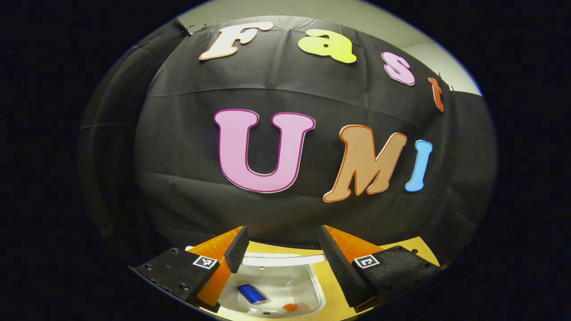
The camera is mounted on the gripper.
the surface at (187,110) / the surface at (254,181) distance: 37.8 cm
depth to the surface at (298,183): 44.1 cm
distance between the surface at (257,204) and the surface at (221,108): 38.1 cm
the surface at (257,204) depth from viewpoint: 46.5 cm
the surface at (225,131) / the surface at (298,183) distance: 29.6 cm
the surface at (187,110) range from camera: 37.7 cm
